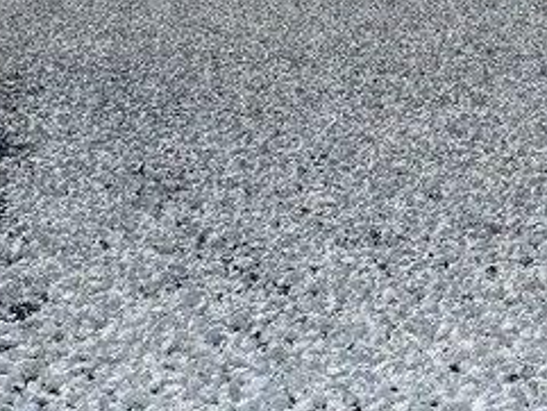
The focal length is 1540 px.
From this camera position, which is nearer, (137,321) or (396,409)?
(396,409)

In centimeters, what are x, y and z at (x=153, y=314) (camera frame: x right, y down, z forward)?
(-54, 49, 704)

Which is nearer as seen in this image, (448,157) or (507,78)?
(448,157)

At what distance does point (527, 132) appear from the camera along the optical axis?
403 inches

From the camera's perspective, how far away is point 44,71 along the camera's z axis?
41.4 ft

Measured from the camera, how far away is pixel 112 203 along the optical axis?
29.0 ft

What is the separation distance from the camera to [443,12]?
14.8 metres

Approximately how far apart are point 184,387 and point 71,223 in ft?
8.16

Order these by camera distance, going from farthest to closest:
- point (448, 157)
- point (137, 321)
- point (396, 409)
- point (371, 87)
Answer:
point (371, 87) → point (448, 157) → point (137, 321) → point (396, 409)

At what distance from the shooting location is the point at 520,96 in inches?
444

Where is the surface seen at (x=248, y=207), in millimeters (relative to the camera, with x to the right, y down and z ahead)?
(-139, 12, 8723)

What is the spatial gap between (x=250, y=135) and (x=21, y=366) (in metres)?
4.22

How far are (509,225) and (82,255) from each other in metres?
2.27

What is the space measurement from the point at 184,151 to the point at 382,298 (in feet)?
10.6

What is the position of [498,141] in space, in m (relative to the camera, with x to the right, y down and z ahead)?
(1.48, -0.42, 10.08)

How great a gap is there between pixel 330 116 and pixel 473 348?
459 centimetres

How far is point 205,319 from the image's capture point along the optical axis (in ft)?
22.9

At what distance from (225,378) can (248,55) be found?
23.1 ft

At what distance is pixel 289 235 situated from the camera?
27.0ft

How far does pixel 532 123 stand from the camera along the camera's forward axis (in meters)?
10.5

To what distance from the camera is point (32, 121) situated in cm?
1093

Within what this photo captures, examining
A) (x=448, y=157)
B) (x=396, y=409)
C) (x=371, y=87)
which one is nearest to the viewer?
(x=396, y=409)

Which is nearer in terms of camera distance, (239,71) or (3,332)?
(3,332)
